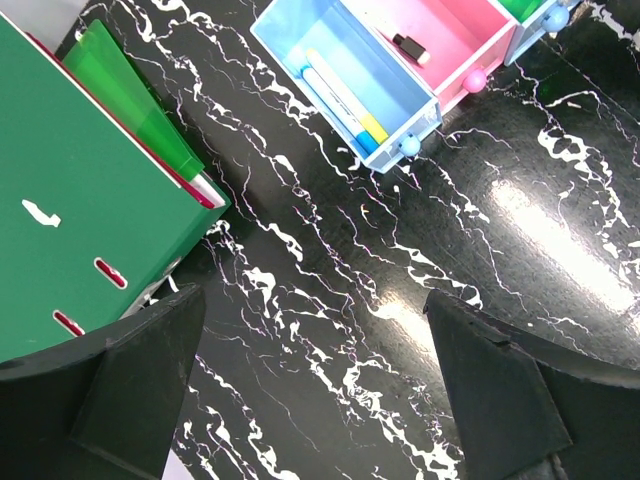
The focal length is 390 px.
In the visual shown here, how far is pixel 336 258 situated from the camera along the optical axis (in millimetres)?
406

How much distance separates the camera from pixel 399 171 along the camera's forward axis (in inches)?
15.11

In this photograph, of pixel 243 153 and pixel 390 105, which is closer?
pixel 390 105

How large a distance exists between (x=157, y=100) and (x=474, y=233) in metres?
0.389

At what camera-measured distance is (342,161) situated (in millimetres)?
400

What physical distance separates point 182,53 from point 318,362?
0.384m

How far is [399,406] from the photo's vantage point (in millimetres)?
393

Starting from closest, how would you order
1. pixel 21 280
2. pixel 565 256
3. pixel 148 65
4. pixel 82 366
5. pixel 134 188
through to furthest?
pixel 82 366, pixel 565 256, pixel 134 188, pixel 21 280, pixel 148 65

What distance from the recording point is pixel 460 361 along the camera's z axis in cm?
11.6

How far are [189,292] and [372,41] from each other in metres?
0.295

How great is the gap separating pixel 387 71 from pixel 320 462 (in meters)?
0.412

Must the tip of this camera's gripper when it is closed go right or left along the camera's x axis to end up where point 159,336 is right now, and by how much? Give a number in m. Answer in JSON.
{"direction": "left", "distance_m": 0.043}

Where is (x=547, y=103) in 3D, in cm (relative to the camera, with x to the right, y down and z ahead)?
(20.1, -12.5, 34.4)

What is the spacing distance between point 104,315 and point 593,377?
43.4 cm

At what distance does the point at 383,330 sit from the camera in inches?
15.55

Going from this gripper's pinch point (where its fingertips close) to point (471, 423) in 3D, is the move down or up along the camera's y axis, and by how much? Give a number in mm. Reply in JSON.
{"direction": "down", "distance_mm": 31}

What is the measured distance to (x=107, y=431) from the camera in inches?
3.21

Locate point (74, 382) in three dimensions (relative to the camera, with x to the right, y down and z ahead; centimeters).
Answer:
(-4.5, 2.5, 7.0)

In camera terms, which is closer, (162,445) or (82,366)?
(82,366)

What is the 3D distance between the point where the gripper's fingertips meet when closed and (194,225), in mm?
258

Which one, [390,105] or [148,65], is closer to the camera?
[390,105]

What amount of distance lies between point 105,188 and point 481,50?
1.148ft

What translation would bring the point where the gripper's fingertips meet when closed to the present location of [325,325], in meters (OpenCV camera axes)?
(0.006, 0.067, 0.263)

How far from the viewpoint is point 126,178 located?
0.369 meters

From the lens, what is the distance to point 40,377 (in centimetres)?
6.2

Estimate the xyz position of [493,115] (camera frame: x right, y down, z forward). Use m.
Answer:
(0.159, -0.118, 0.357)

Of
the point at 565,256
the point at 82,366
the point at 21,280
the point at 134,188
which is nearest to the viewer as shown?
the point at 82,366
